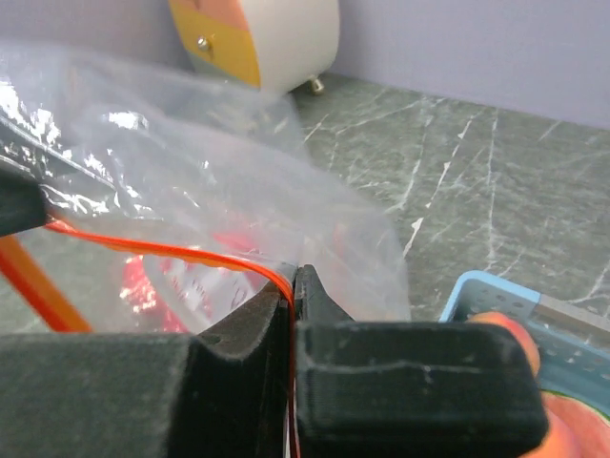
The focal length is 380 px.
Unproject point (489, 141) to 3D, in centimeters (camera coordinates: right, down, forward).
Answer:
(26.7, -12.7, 56.1)

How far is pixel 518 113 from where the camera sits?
59.5 centimetres

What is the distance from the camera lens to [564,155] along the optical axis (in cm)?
52.7

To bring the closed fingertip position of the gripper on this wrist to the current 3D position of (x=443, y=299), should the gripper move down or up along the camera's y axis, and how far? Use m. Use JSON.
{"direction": "down", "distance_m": 0.063}

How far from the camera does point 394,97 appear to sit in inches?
25.85

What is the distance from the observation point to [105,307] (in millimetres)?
452

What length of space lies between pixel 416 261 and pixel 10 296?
51.6cm

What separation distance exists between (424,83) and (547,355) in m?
0.475

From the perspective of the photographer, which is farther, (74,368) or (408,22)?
(408,22)

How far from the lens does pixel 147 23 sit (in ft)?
2.096

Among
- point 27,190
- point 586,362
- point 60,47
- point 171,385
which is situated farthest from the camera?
point 60,47

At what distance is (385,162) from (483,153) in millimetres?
144

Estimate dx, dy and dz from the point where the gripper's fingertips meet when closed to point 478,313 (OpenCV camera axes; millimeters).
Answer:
(164, 67, 210)

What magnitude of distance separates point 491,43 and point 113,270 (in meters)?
0.618

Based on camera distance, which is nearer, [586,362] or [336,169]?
[586,362]

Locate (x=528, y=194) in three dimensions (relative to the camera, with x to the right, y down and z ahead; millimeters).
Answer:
(285, -42, 490)

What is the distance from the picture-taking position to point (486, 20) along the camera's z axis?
52.6 cm

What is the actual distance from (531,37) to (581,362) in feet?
1.408

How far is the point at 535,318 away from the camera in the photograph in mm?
324

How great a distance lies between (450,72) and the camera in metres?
0.610

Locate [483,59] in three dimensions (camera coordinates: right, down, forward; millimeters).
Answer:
(262, -254, 567)

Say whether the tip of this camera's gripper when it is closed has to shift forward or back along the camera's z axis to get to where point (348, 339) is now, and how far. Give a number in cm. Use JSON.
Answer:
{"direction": "back", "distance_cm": 11.5}

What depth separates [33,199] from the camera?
0.335 ft

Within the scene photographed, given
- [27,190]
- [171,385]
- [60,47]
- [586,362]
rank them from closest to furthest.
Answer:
[171,385] < [27,190] < [586,362] < [60,47]

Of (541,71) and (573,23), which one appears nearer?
(573,23)

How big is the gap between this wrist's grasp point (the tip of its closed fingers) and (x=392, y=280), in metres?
0.297

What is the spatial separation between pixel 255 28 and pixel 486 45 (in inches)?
13.30
